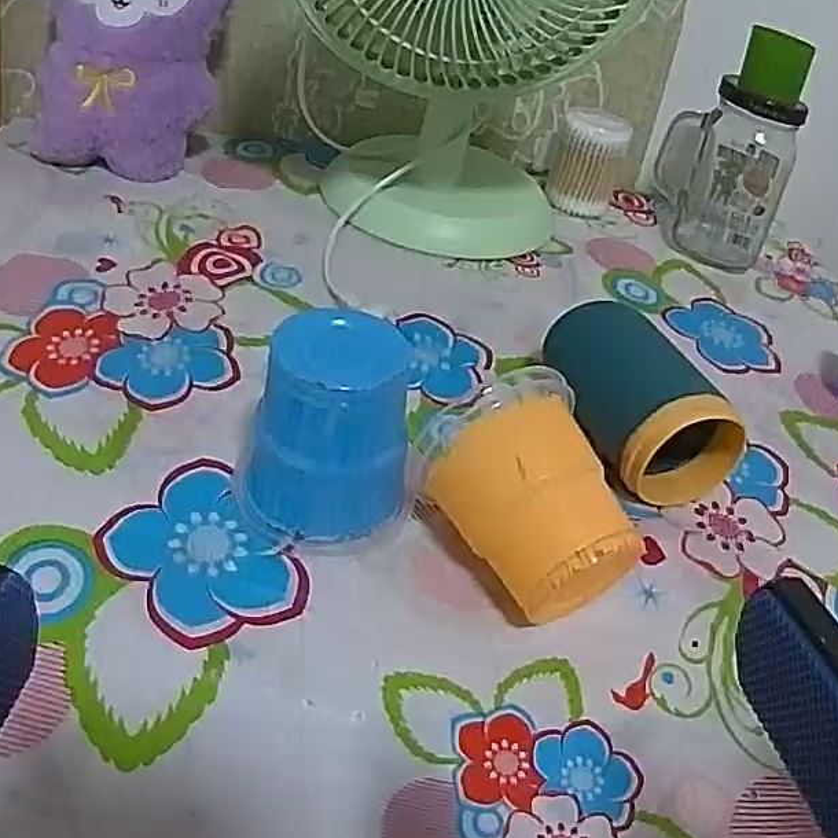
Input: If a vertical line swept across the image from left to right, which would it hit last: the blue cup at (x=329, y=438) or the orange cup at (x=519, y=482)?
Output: the orange cup
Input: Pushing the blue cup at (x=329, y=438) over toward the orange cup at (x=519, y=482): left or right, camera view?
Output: right
